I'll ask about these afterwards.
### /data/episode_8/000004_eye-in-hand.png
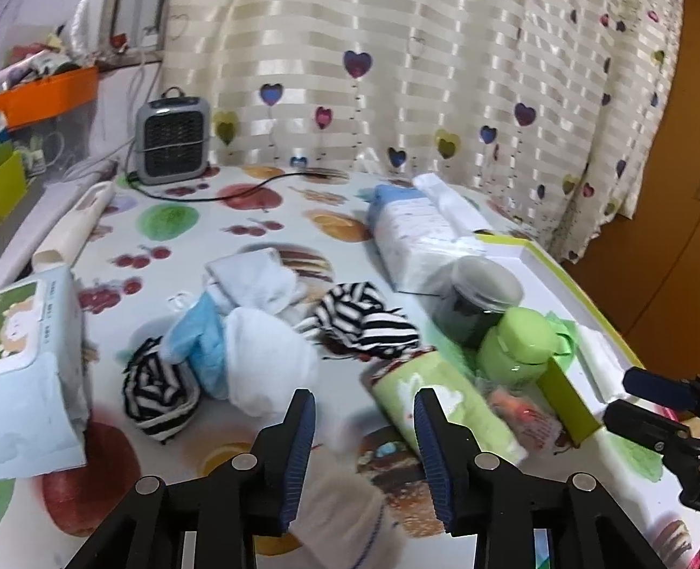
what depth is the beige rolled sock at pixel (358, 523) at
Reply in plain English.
120 millimetres, roughly.
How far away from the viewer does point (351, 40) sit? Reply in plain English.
It's roughly 552 millimetres from the lens.
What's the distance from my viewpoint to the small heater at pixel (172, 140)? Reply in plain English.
Close to 415 millimetres.
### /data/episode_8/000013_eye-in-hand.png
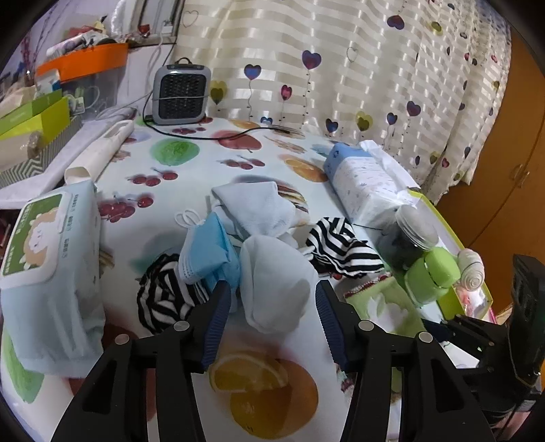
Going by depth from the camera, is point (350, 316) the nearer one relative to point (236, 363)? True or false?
true
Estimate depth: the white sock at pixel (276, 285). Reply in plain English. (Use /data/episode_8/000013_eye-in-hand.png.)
Looks like 130 millimetres.
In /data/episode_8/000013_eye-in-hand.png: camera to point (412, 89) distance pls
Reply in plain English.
530 millimetres from the camera.
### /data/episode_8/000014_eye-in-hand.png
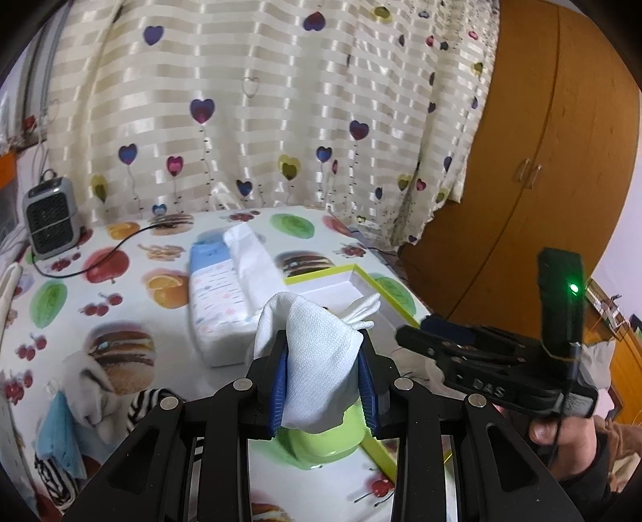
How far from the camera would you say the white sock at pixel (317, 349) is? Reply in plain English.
That's 97 millimetres.
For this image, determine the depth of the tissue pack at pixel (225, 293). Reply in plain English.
Looks like 224 millimetres.
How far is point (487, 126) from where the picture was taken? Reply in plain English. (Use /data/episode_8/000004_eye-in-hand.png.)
Depth: 671 millimetres.
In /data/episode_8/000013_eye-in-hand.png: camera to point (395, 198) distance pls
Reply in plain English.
It's about 240 millimetres away.
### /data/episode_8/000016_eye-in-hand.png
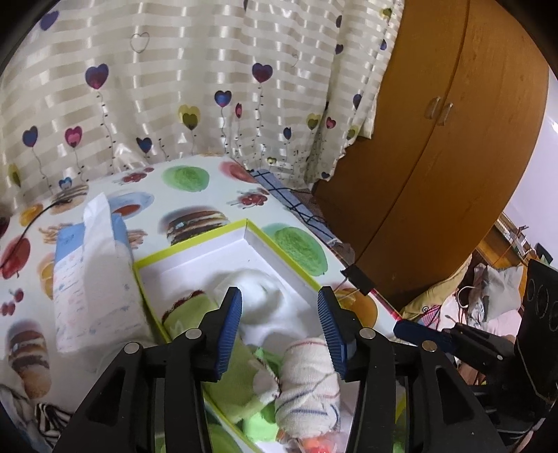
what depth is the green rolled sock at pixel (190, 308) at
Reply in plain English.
Its depth is about 162 millimetres.
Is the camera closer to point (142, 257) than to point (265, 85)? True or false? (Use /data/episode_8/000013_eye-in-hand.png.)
true
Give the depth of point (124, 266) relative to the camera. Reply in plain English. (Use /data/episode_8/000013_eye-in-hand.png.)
Approximately 151 millimetres.
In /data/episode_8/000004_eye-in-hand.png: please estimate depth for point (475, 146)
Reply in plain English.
720 millimetres, roughly.
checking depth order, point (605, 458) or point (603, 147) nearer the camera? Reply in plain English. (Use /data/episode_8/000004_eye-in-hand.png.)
The closer one is point (605, 458).
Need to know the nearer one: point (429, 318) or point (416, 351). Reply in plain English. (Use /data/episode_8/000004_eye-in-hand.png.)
Point (416, 351) is closer.
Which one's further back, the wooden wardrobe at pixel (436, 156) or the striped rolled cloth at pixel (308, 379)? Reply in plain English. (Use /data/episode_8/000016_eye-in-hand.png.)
The wooden wardrobe is the farther one.
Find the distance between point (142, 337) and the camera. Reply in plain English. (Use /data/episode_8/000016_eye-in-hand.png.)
About 118 millimetres from the camera.
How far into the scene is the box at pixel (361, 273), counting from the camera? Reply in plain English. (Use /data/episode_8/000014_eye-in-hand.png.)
Approximately 377 millimetres.
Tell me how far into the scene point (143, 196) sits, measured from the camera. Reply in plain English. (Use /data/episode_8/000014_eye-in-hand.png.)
It's roughly 441 millimetres from the lens.
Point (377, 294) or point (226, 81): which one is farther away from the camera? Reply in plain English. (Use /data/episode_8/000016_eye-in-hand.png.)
Point (226, 81), I'd say.
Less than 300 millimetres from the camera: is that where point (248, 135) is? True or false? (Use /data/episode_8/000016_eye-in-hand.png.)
false
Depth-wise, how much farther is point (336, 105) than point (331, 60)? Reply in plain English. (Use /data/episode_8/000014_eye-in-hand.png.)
Around 98 millimetres, I think.
